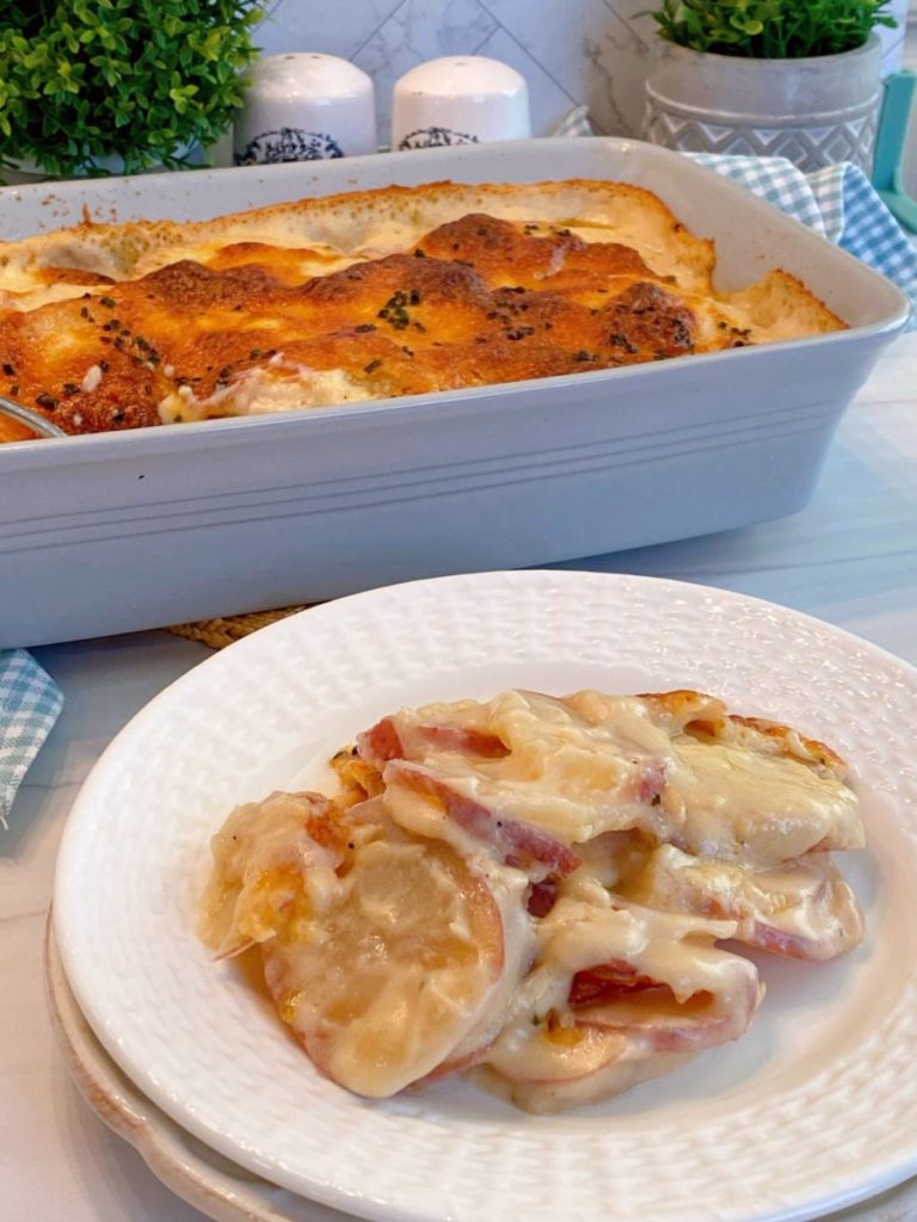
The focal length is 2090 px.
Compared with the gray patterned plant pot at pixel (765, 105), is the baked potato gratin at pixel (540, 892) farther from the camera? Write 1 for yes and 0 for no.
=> 0
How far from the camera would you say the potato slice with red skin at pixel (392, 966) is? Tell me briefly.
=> I'd estimate 0.418 m.
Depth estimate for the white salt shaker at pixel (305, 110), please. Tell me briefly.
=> I'd estimate 0.824 m.
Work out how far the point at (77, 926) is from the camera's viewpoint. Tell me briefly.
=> 0.426 m from the camera.
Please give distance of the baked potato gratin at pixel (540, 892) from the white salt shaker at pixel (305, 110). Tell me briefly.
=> approx 0.478 m
